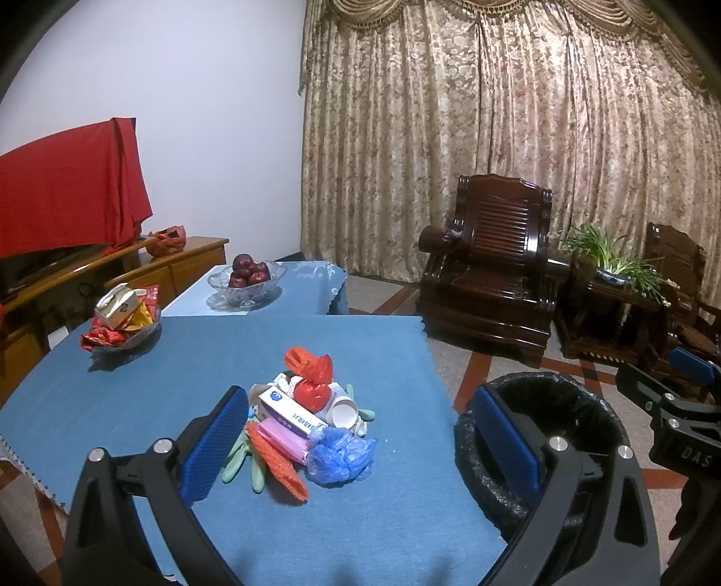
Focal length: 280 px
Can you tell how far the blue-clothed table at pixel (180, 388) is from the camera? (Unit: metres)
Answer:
approximately 0.476 m
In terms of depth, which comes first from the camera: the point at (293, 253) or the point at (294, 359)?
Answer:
the point at (294, 359)
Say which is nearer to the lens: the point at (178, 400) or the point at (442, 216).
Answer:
the point at (178, 400)
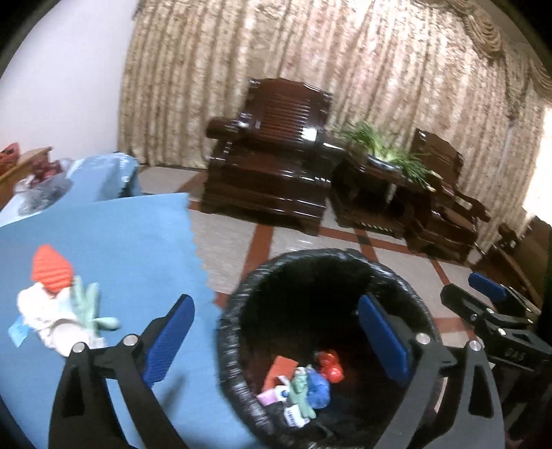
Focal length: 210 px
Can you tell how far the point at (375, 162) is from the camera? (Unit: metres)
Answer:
approximately 1.354 m
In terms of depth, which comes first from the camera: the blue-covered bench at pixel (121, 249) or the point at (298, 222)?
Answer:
the blue-covered bench at pixel (121, 249)
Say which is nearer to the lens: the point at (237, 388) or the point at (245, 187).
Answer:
the point at (237, 388)
